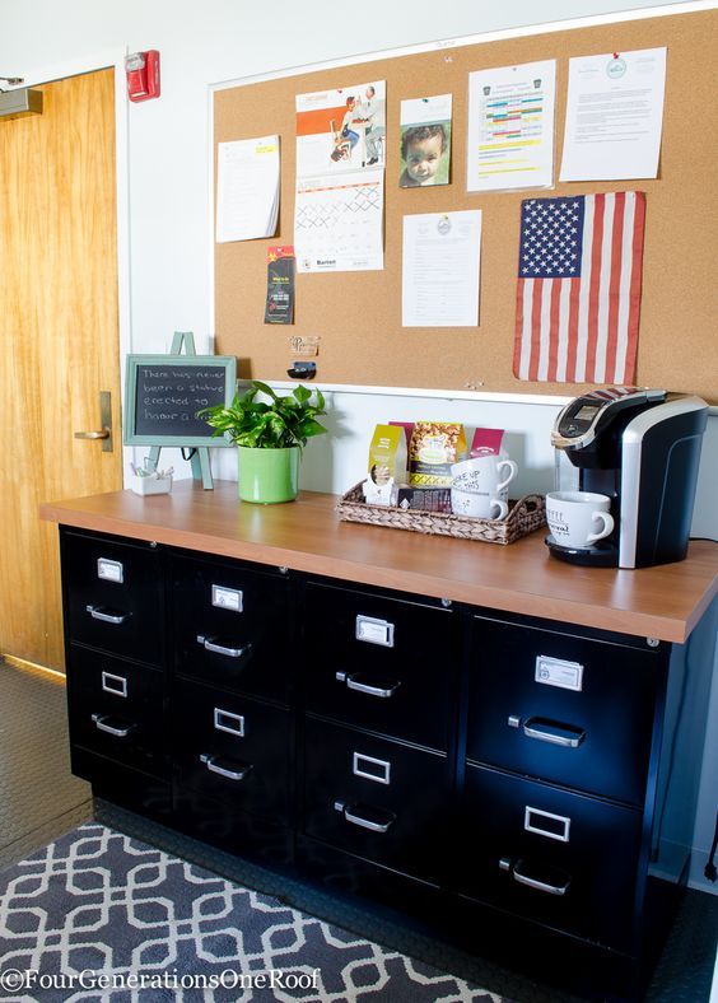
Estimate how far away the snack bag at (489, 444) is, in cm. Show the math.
Opposite edges: (469, 452), (505, 452)
Real span ≈ 8.4 cm
Apparent span = 505 − 469 = 36 px
Focal length ≈ 820 px
Depth = focal length × real span / apparent span = 820 × 8.4 / 36 = 191.3 cm
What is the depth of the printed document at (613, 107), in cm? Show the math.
Opposite edges: (612, 53), (612, 182)
Real span ≈ 28.1 cm
Apparent span = 182 − 53 = 129 px
Depth = focal length × real span / apparent span = 820 × 28.1 / 129 = 178.6 cm
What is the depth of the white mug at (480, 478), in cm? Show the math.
Opposite edges: (451, 468), (514, 478)
Real span ≈ 13.7 cm
Apparent span = √((514 − 451)² + (478 − 468)²) = 64 px
Depth = focal length × real span / apparent span = 820 × 13.7 / 64 = 175.5 cm
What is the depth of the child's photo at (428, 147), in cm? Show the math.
Opposite edges: (425, 97), (425, 187)
Real span ≈ 22.1 cm
Apparent span = 187 − 97 = 90 px
Depth = focal length × real span / apparent span = 820 × 22.1 / 90 = 201.4 cm
